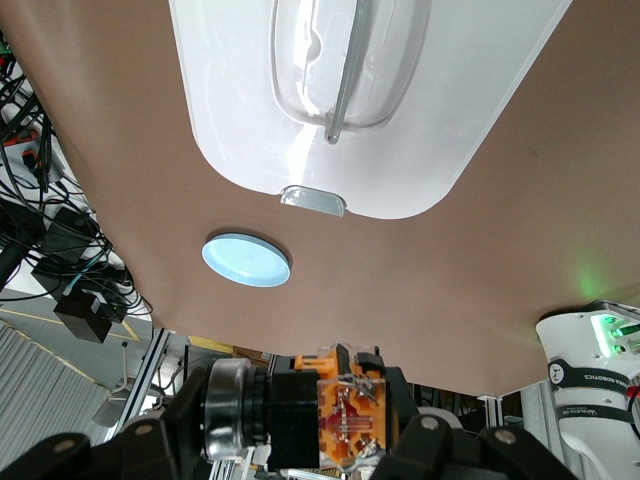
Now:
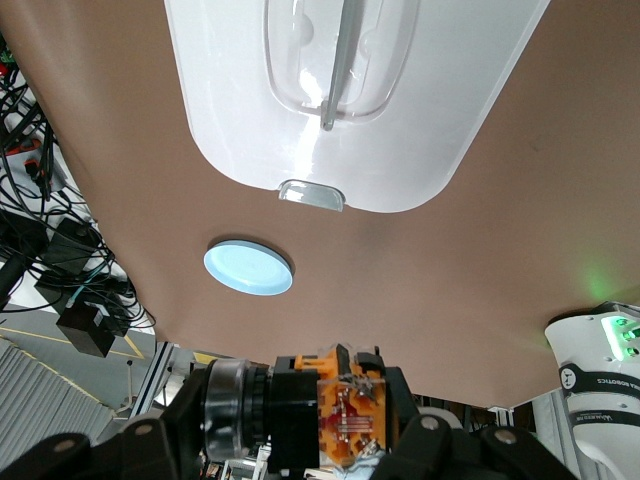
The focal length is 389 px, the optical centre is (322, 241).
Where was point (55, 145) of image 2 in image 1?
[53, 137]
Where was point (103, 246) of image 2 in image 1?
[101, 236]
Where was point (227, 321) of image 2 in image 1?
[224, 310]
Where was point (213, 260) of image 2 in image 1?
[211, 252]
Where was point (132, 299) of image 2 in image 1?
[129, 287]
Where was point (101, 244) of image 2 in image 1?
[99, 234]
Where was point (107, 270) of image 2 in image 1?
[105, 259]
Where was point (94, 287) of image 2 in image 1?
[91, 275]
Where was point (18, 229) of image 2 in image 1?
[15, 217]
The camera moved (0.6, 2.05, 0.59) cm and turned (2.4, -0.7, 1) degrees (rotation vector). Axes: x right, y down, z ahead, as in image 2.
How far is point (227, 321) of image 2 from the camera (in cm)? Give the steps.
Match in image 1: (224, 310)
Lens distortion: small
With the camera's turn undone = (224, 310) rotated by (-2.4, 0.7, -1) degrees = (230, 328)
Parallax in y = 328 − 321 = 7 px, too small to triangulate
Depth by eye ≈ 104.1 cm
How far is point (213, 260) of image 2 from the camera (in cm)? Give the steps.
Match in image 1: (211, 252)
Lens distortion: small
With the camera's turn undone = (211, 252) rotated by (-2.4, 0.7, -1) degrees = (216, 270)
Parallax in y = 270 − 260 = 10 px
Pixels from centre = 270 − 241 = 29 px
Depth = (focal length × move down − pixels from centre × move ahead) / parallax = (389 × 2.05 − 29 × 0.59) / 10 = (797.45 − 17.11) / 10 = 780.34 / 10 = 78.0 cm
